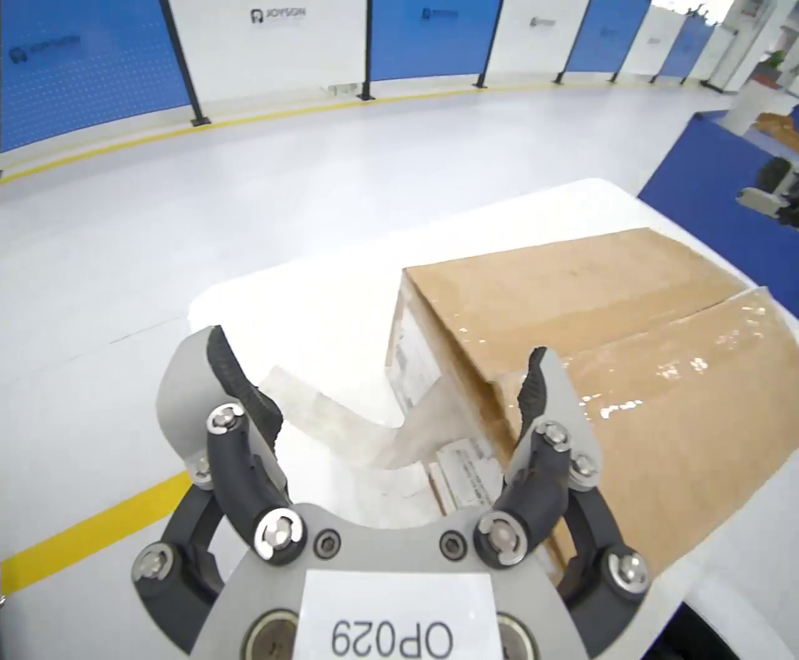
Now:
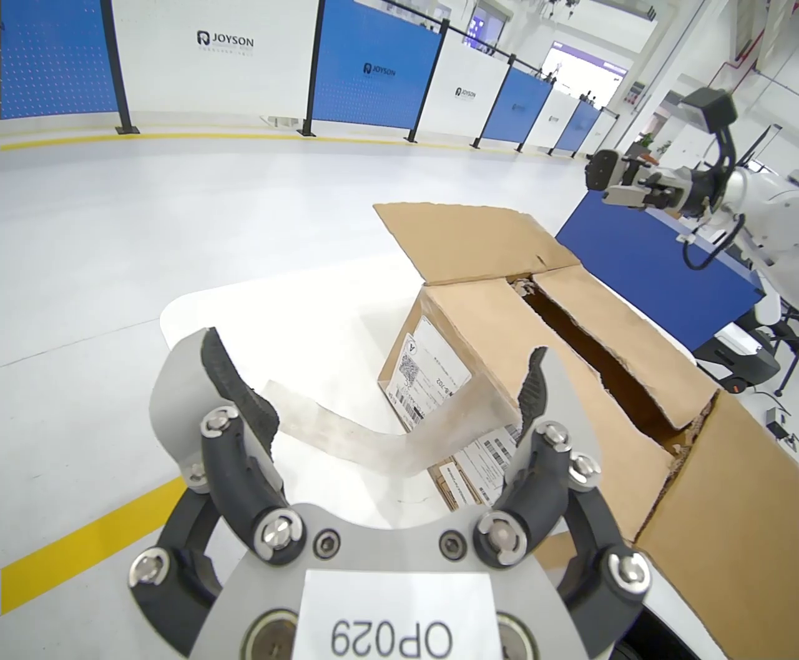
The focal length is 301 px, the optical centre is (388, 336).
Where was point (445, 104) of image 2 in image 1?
[519, 39]
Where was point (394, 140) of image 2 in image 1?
[462, 89]
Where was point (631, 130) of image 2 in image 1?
[754, 49]
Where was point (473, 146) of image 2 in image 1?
[556, 83]
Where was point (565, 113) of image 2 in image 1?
[669, 32]
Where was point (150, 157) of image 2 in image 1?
[221, 145]
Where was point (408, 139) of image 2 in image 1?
[477, 85]
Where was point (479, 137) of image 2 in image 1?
[562, 71]
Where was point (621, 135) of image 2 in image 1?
[742, 55]
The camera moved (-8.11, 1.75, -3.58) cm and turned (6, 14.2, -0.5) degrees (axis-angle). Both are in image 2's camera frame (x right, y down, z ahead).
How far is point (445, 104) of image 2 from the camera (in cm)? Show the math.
Same point in image 1: (519, 39)
Lens distortion: too large to triangulate
Depth by eye ≈ 335.3 cm
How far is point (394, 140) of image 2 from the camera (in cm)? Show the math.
Same point in image 1: (462, 89)
Lens distortion: too large to triangulate
Depth by eye ≈ 330.3 cm
